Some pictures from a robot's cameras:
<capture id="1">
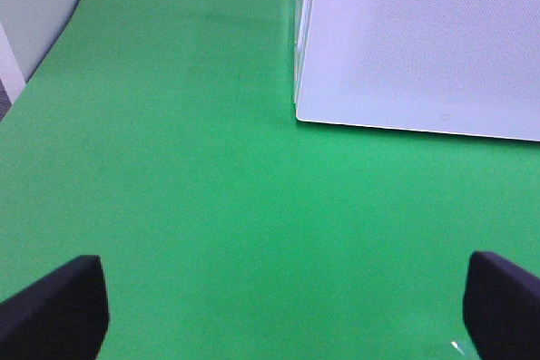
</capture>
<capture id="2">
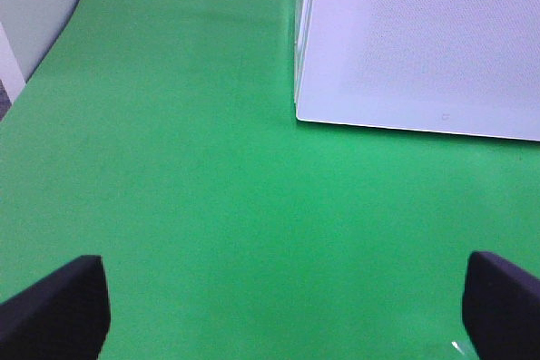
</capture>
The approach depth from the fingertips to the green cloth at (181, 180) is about 0.33 metres.
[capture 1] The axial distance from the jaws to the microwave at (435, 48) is 0.35 metres.
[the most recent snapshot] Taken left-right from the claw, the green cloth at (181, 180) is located 0.11 metres to the left.
